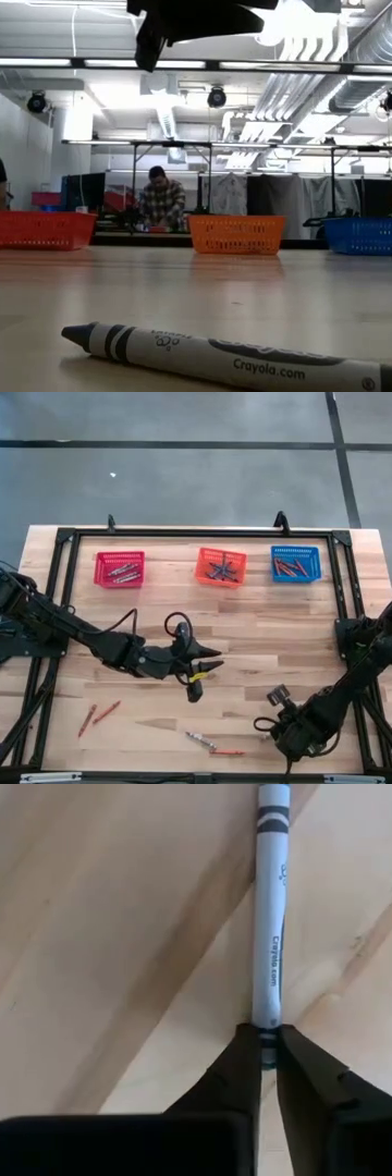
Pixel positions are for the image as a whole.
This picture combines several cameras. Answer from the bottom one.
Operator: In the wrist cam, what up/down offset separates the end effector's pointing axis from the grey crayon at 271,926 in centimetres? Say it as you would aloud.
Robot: up: three centimetres
